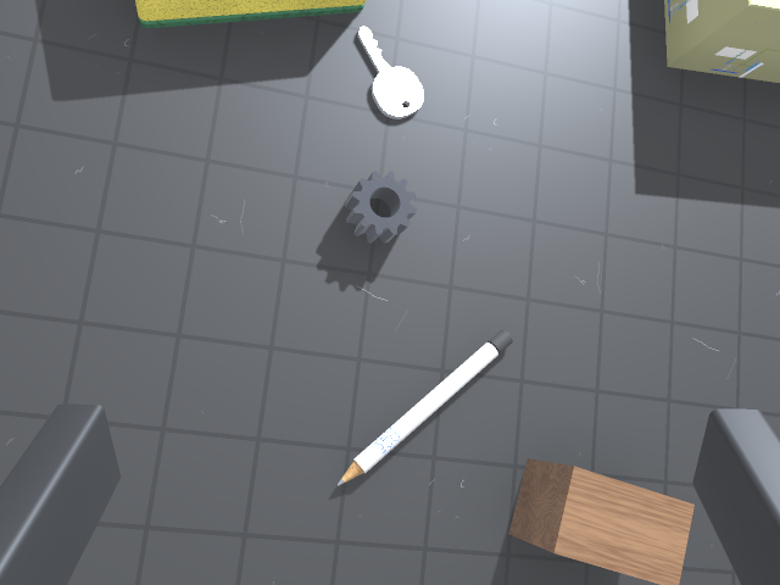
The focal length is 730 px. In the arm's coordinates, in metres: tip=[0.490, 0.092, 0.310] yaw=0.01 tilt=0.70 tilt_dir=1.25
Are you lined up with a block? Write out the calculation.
Block: pixel (602, 522)
Where the gripper would land, going straight down: (280, 420)
Error right in the picture ≈ 0.137 m
Error up in the picture ≈ -0.042 m
Picture right, in the arm's axes = (cos(yaw), sin(yaw)) = (cos(0.01), sin(0.01)) = (1.000, 0.010)
Picture up, in the arm's axes = (-sin(yaw), cos(yaw)) = (-0.010, 1.000)
Move = error right × picture right + error up × picture up = 0.137 × (1.000, 0.010) + (-0.042) × (-0.010, 1.000) = (0.137, -0.041) m
New position = tip + move = (0.490, 0.092) + (0.137, -0.041) = (0.627, 0.051) m
Distance to move = √(0.137² + (-0.041)²) = 0.143 m
Lined up (within 0.02 m)? 0.143 ≥ 0.02, so no
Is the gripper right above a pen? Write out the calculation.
Pen: pixel (427, 406)
Where the gripper would land, going straight down: (280, 420)
Error right in the picture ≈ 0.069 m
Error up in the picture ≈ 0.007 m
Picture right, in the arm's axes = (cos(yaw), sin(yaw)) = (cos(0.01), sin(0.01)) = (1.000, 0.010)
Picture up, in the arm's axes = (-sin(yaw), cos(yaw)) = (-0.010, 1.000)
Move = error right × picture right + error up × picture up = 0.069 × (1.000, 0.010) + 0.007 × (-0.010, 1.000) = (0.069, 0.008) m
New position = tip + move = (0.490, 0.092) + (0.069, 0.008) = (0.559, 0.100) m
Distance to move = √(0.069² + 0.008²) = 0.069 m
Lined up (within 0.02 m)? 0.069 ≥ 0.02, so no
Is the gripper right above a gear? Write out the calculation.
Gear: pixel (389, 196)
Where the gripper would land, going straight down: (280, 420)
Error right in the picture ≈ 0.049 m
Error up in the picture ≈ 0.110 m
Picture right, in the arm's axes = (cos(yaw), sin(yaw)) = (cos(0.01), sin(0.01)) = (1.000, 0.010)
Picture up, in the arm's axes = (-sin(yaw), cos(yaw)) = (-0.010, 1.000)
Move = error right × picture right + error up × picture up = 0.049 × (1.000, 0.010) + 0.110 × (-0.010, 1.000) = (0.048, 0.110) m
New position = tip + move = (0.490, 0.092) + (0.048, 0.110) = (0.538, 0.202) m
Distance to move = √(0.048² + 0.110²) = 0.120 m
Lined up (within 0.02 m)? 0.120 ≥ 0.02, so no
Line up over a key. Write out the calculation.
Key: pixel (391, 82)
Where the gripper would land, going straight down: (280, 420)
Error right in the picture ≈ 0.051 m
Error up in the picture ≈ 0.174 m
Picture right, in the arm's axes = (cos(yaw), sin(yaw)) = (cos(0.01), sin(0.01)) = (1.000, 0.010)
Picture up, in the arm's axes = (-sin(yaw), cos(yaw)) = (-0.010, 1.000)
Move = error right × picture right + error up × picture up = 0.051 × (1.000, 0.010) + 0.174 × (-0.010, 1.000) = (0.049, 0.175) m
New position = tip + move = (0.490, 0.092) + (0.049, 0.175) = (0.539, 0.267) m
Distance to move = √(0.049² + 0.175²) = 0.182 m
Lined up to begin with (within 0.02 m)? 0.182 ≥ 0.02, so no
